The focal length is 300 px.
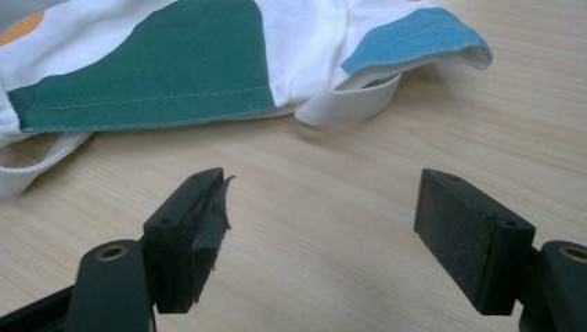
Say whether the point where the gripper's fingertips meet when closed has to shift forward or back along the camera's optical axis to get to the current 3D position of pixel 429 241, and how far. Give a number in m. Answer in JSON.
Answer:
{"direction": "back", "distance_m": 0.023}

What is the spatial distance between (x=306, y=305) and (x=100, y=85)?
0.223m

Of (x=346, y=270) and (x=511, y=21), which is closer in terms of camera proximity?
(x=346, y=270)

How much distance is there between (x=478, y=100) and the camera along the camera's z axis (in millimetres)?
213

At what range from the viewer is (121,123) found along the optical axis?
0.220 meters

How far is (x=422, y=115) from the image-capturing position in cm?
21.2

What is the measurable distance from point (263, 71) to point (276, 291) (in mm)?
158

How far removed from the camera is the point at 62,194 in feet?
0.693

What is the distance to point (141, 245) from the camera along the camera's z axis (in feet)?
0.220

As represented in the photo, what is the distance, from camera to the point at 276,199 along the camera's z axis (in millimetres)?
192

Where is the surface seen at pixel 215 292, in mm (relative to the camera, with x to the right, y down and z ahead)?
(-43, 70, 165)

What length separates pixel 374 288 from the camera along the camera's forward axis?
0.526 feet

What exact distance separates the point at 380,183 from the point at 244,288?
10.3 cm

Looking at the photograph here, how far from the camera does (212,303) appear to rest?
162 millimetres

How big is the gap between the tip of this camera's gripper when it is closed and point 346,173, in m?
0.088

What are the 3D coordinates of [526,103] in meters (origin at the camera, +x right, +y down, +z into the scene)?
(0.163, -0.044, 0.208)

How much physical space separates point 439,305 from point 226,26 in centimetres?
25.8

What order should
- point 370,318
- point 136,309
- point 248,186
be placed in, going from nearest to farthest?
point 136,309 < point 370,318 < point 248,186

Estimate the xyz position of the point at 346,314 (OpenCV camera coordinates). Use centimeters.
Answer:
(2.8, 7.7, 15.5)

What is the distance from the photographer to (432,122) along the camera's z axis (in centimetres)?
20.8

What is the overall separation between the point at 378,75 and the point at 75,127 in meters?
0.221

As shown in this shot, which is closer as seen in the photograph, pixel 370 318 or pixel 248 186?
pixel 370 318

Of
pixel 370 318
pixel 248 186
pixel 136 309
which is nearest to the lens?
pixel 136 309

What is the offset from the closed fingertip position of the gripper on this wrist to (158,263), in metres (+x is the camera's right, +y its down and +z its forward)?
(-0.039, 0.016, -0.045)

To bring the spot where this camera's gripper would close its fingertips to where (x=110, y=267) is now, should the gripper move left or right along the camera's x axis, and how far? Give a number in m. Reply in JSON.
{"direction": "left", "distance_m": 0.046}

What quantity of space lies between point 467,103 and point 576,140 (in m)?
0.067

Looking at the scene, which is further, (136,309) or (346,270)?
(346,270)
